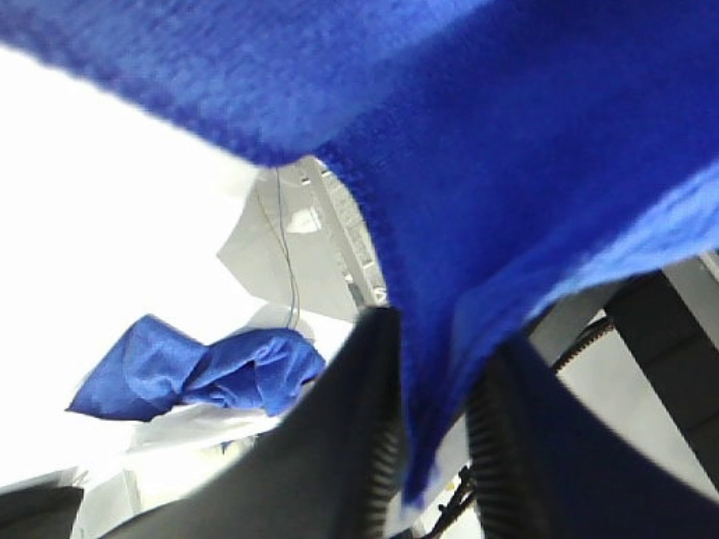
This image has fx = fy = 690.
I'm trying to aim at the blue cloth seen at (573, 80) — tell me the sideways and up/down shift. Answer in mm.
Shift 24 mm right and 46 mm up.
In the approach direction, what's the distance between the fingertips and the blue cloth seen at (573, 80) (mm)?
Around 12 mm to go.
